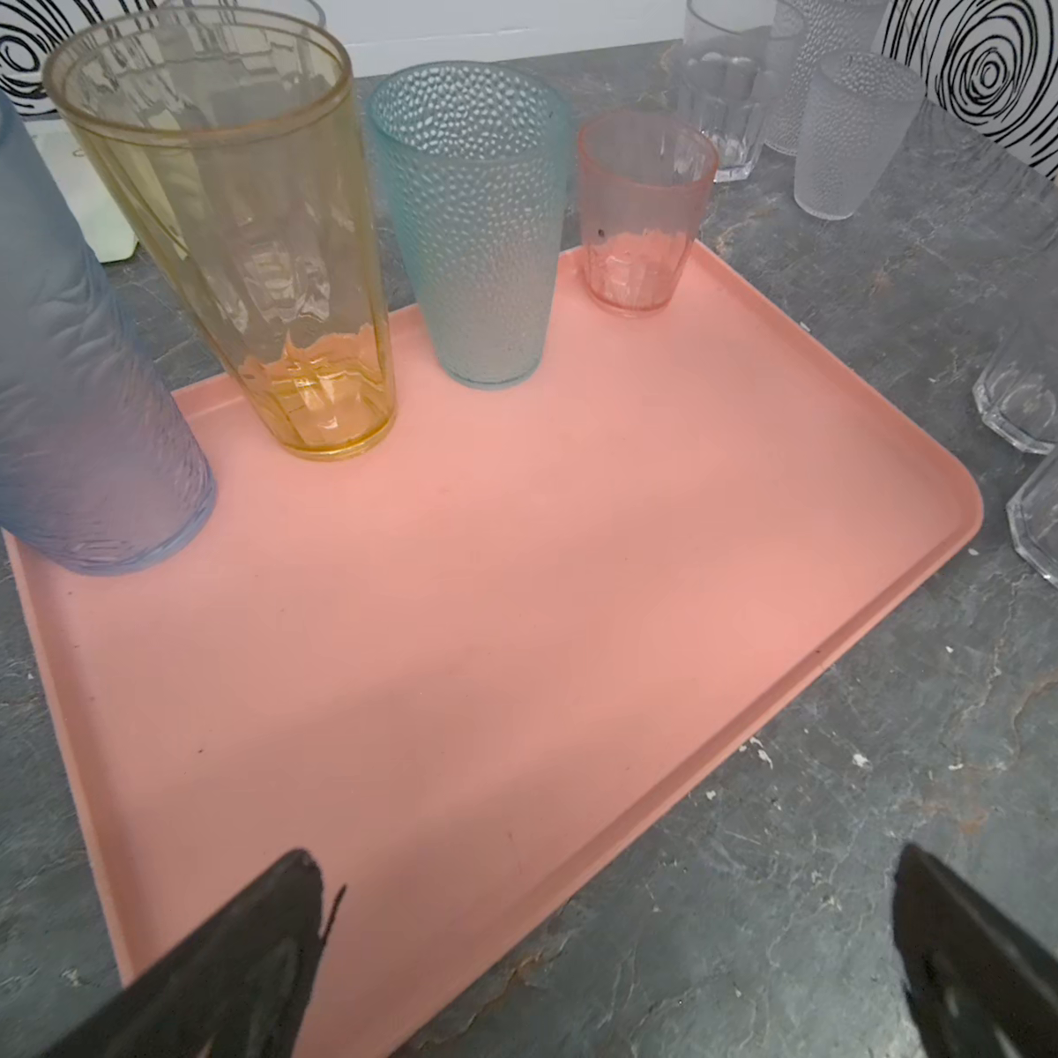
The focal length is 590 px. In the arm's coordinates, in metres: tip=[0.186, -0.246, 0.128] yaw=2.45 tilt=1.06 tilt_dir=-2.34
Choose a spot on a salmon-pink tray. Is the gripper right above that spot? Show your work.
Salmon-pink tray: at (501, 686)
Going straight down, the gripper lands at: (555, 924)
Gap right in the image ≈ -0.024 m
Gap up in the image ≈ 0.075 m
Image right, in the arm's axes = (cos(yaw), sin(yaw)) = (cos(2.45), sin(2.45)) = (-0.770, 0.638)
Image up, in the arm's axes = (-sin(yaw), cos(yaw)) = (-0.638, -0.770)
Move = gap right * image right + gap up * image up = -0.024 * (-0.770, 0.638) + 0.075 * (-0.638, -0.770) = (-0.029, -0.073) m
New position = tip + move = (0.186, -0.246) + (-0.029, -0.073) = (0.157, -0.319) m
Distance to move = sqrt((-0.029)^2 + (-0.073)^2) = 0.079 m
Lined up (within 0.02 m)? 0.079 >= 0.02, so no
